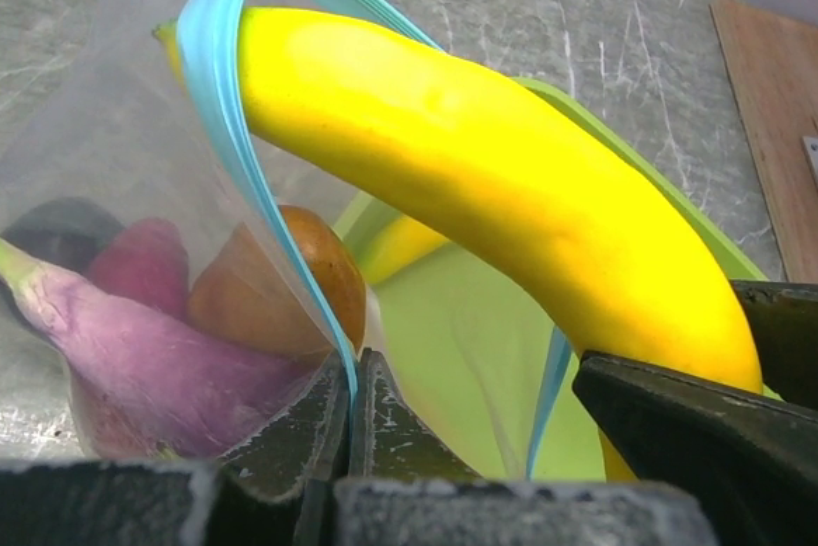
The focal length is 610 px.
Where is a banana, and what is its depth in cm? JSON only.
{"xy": [420, 125], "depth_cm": 10.5}
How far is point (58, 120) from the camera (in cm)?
36.9
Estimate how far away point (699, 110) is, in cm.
60.3
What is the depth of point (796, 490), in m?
0.084
